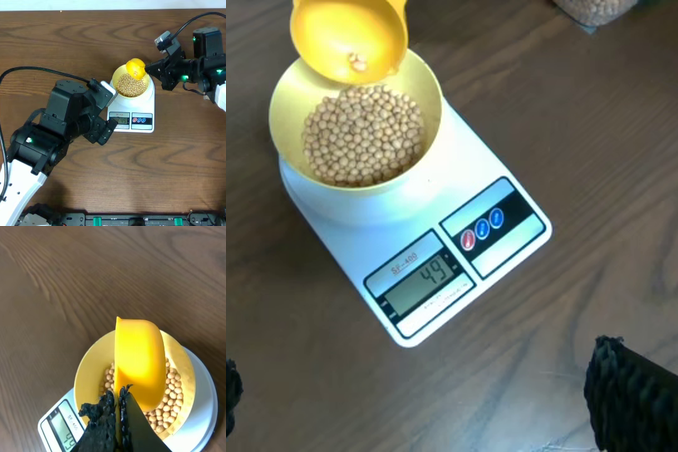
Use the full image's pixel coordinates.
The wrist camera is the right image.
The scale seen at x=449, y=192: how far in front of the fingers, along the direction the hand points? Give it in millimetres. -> roughly 231mm
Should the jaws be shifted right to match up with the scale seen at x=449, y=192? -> yes
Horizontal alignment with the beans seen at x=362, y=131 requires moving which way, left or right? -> left
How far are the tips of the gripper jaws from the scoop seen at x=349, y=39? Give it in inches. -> roughly 8.5in
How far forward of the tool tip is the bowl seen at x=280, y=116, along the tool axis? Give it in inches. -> roughly 8.6in
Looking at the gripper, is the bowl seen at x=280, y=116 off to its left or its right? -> left
